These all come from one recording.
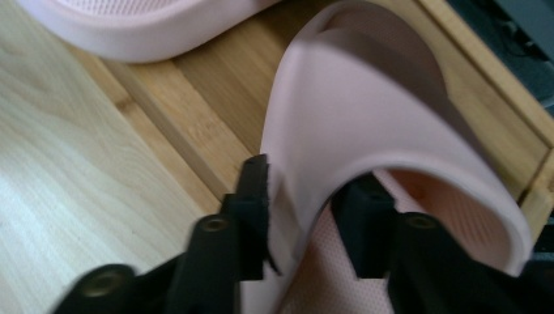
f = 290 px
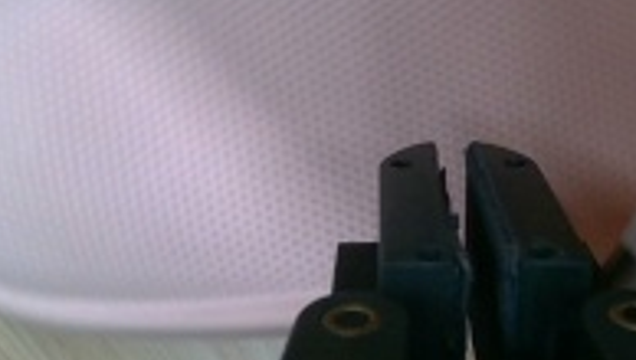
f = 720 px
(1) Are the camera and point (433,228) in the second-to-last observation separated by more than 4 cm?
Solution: Yes.
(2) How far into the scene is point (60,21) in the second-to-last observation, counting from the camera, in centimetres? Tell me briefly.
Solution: Maybe 11.7 cm.
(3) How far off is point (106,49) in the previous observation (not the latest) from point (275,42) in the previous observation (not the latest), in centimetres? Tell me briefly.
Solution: Roughly 9.6 cm in a straight line.
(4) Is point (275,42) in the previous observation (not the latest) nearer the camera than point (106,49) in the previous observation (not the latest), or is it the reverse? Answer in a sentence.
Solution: Pretty sure it's point (106,49) in the previous observation (not the latest).
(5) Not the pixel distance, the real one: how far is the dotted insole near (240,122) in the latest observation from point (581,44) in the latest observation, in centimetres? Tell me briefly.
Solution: Straight line: 7.3 cm.
